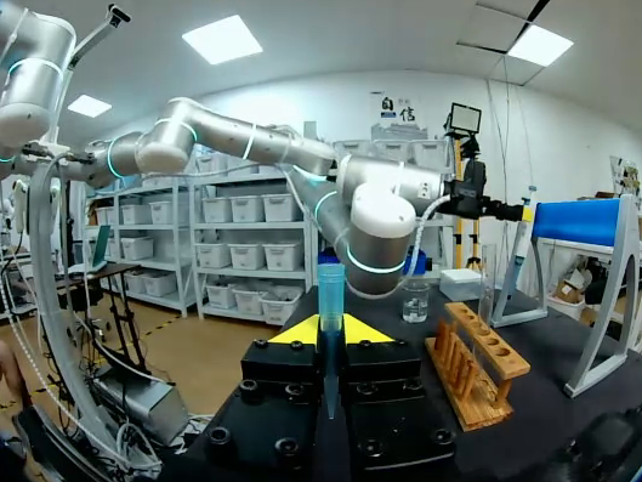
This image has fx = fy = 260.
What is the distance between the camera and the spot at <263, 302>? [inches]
approximately 80.6 in
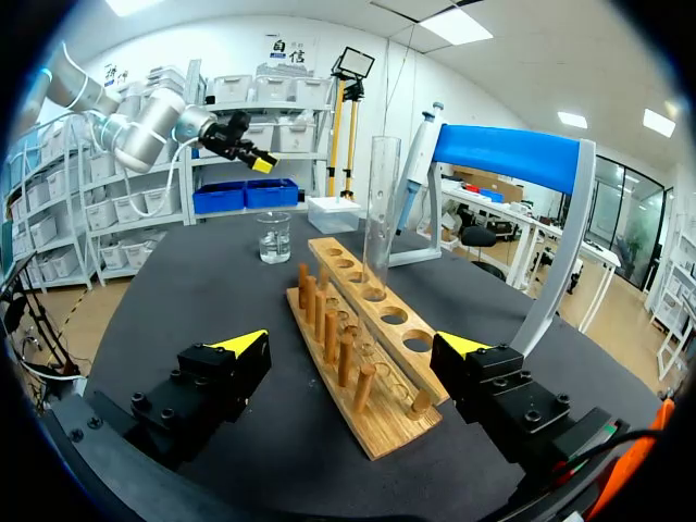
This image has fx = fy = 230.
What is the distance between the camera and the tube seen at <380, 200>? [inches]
approximately 6.3 in
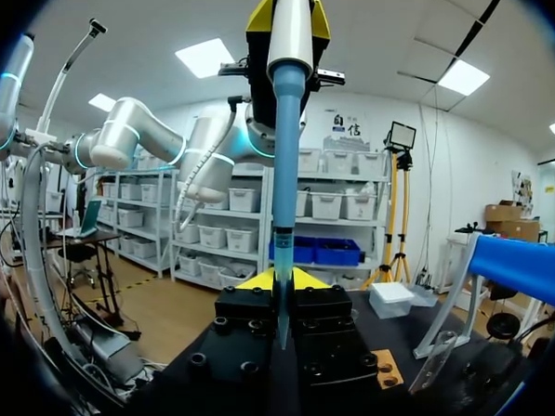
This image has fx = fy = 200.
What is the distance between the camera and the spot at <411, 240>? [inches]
approximately 80.6 in
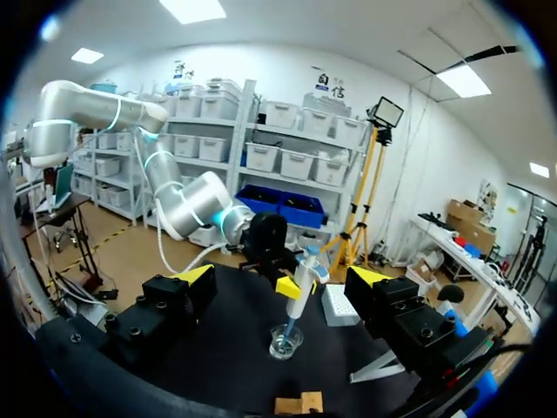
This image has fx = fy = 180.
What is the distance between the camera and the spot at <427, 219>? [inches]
approximately 66.5 in
